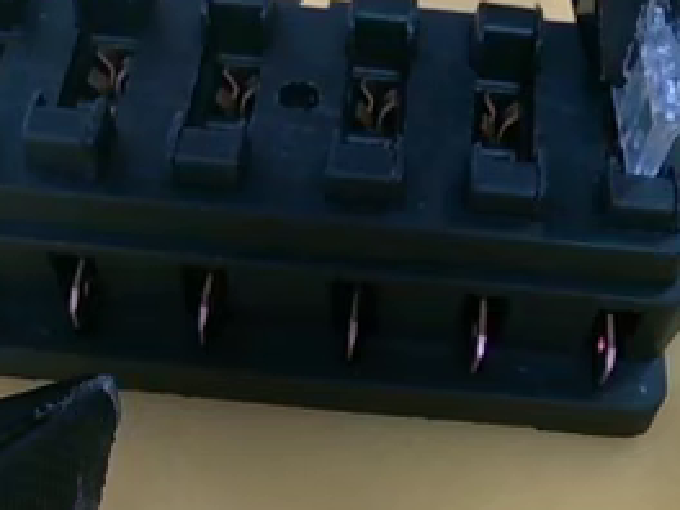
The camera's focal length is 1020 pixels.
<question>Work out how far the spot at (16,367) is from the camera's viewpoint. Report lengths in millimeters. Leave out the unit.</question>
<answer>122</answer>
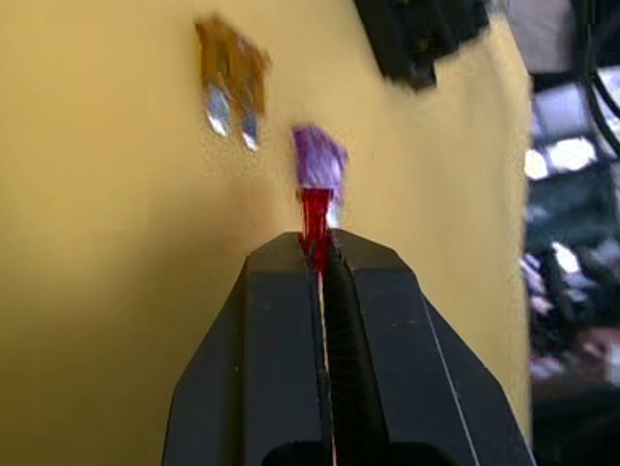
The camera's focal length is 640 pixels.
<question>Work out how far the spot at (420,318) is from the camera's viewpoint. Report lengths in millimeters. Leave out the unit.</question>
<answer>73</answer>
